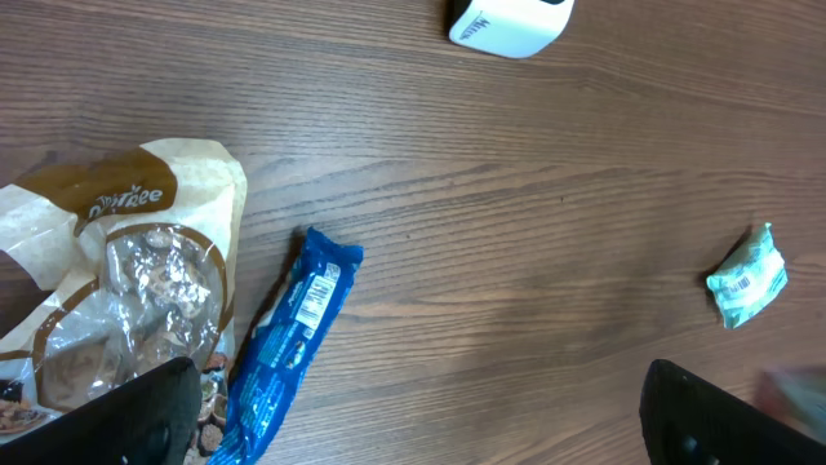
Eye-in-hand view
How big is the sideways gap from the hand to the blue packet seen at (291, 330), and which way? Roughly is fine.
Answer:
For the fingers to line up with the blue packet seen at (291, 330), the hand should shift 9 cm to the left.
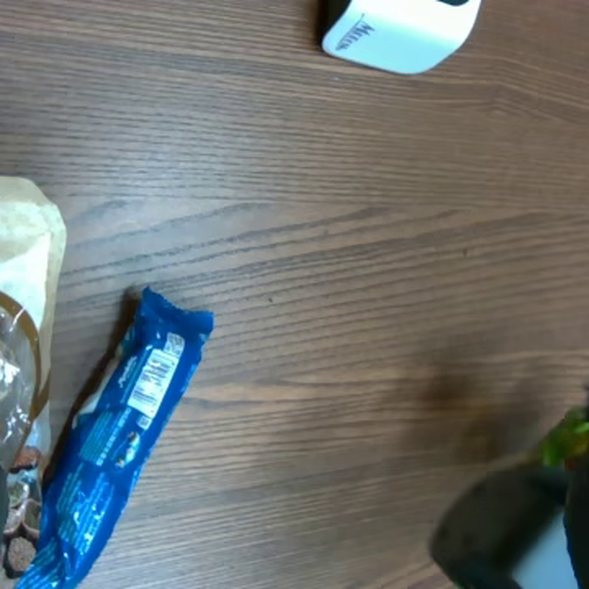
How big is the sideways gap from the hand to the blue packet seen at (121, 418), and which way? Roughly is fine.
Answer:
For the fingers to line up with the blue packet seen at (121, 418), the hand should shift 9 cm to the left.
